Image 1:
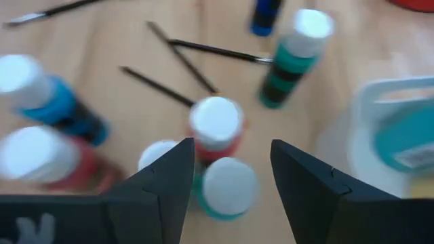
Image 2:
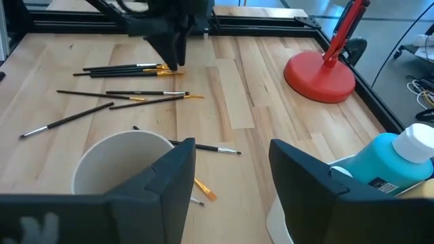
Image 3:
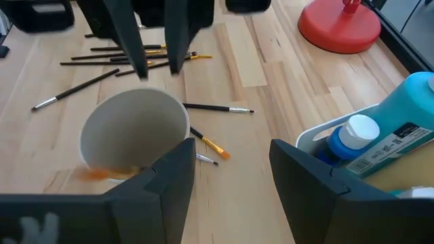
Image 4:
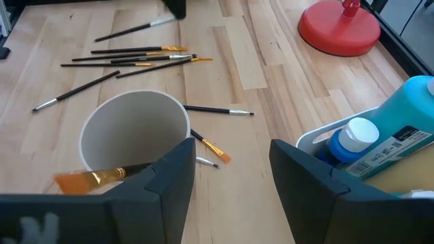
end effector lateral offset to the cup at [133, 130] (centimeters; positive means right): -9.2
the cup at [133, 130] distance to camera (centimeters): 21.6
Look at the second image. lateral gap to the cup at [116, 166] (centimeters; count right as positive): -10.8
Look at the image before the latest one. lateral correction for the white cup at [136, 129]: left
